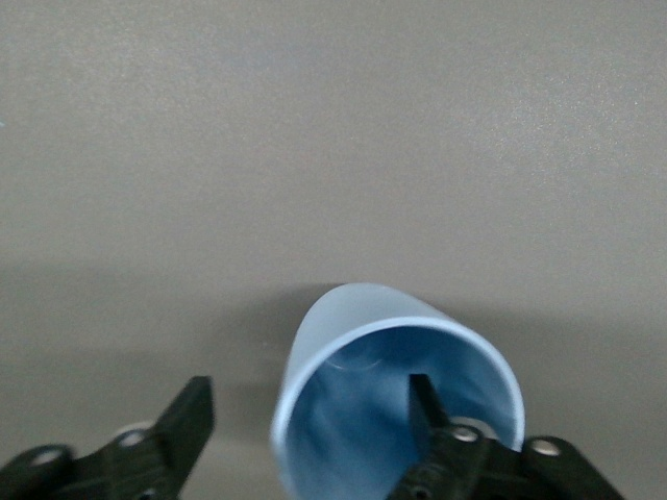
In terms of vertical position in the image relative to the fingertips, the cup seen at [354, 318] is further up.
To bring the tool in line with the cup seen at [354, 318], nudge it right.
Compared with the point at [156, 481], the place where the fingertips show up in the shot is higher.
